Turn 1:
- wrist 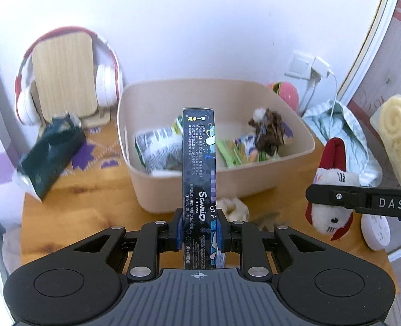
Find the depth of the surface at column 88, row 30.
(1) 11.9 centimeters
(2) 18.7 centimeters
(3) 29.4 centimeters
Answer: 3
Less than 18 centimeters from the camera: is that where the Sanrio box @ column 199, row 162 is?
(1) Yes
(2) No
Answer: 1
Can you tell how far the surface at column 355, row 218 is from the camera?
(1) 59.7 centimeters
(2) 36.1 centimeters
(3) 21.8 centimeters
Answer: 2
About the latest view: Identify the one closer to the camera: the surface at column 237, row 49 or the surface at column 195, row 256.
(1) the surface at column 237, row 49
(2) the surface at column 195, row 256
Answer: 2
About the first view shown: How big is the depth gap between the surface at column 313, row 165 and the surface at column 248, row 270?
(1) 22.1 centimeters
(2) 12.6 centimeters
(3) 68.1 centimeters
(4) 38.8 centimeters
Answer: 4
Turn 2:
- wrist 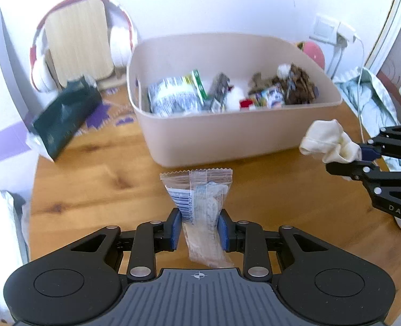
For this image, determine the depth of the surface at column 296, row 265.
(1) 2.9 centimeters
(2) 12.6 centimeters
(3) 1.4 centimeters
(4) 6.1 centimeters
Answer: 4
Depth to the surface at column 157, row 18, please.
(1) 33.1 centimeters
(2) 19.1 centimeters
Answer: 1
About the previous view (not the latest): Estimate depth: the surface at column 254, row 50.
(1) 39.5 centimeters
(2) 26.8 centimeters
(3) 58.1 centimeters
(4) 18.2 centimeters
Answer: 1
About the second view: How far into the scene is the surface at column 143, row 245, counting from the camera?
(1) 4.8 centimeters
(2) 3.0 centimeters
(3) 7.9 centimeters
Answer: 3
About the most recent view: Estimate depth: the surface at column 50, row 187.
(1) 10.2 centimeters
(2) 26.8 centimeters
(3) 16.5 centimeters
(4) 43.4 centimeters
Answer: 2
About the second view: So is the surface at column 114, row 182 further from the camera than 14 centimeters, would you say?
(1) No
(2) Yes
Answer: 2
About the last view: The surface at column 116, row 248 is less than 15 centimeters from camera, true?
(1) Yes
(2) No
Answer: 1
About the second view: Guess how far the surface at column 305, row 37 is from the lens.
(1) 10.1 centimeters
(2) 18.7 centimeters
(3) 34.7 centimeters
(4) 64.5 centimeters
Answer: 3
